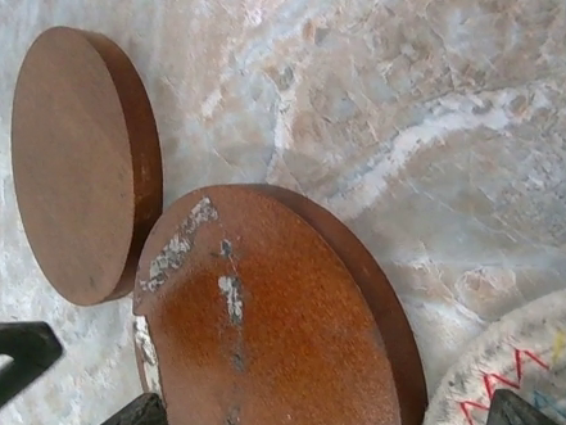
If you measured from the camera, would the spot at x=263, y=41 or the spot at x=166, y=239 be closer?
the spot at x=263, y=41

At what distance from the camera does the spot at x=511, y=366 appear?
8.9 cm

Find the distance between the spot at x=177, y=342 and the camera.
15.9 cm

